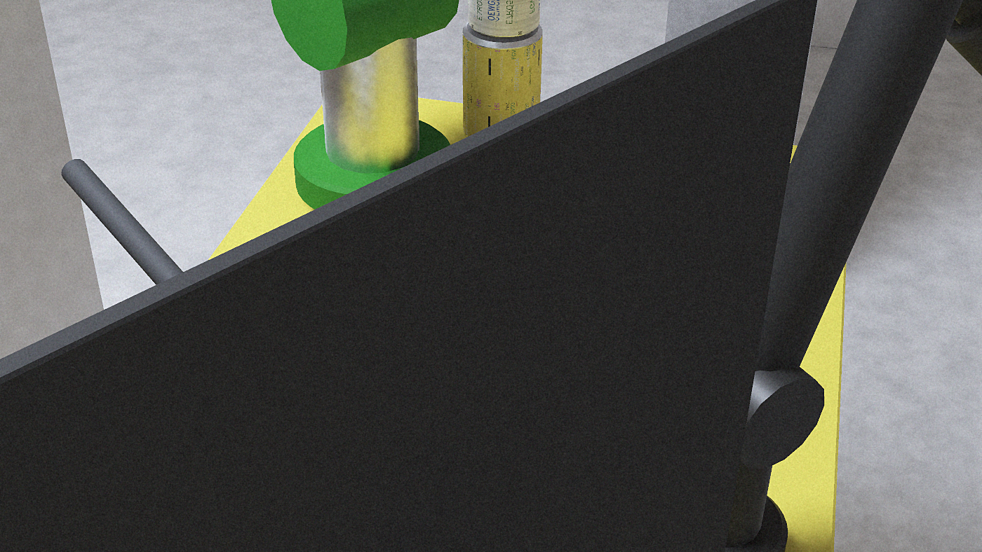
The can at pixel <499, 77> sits 1.19 meters from the camera.
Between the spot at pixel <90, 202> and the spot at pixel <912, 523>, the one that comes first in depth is the spot at pixel <90, 202>.
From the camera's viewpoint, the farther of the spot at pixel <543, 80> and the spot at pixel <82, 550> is the spot at pixel <543, 80>.
